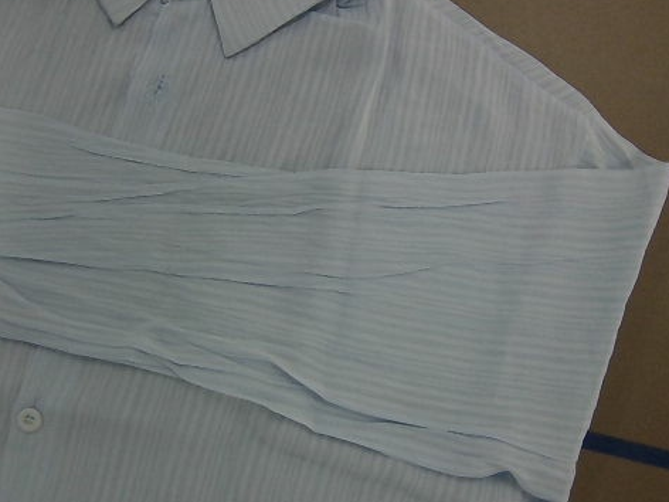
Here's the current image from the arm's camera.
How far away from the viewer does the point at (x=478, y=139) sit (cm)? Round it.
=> 38cm or so.
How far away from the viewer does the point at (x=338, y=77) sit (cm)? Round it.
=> 37cm or so.
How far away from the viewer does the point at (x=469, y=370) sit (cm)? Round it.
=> 35cm or so.
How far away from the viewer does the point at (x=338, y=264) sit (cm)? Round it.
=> 36cm or so.
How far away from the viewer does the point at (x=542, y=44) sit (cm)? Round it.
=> 39cm or so.
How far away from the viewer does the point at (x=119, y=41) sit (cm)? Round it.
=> 37cm or so.
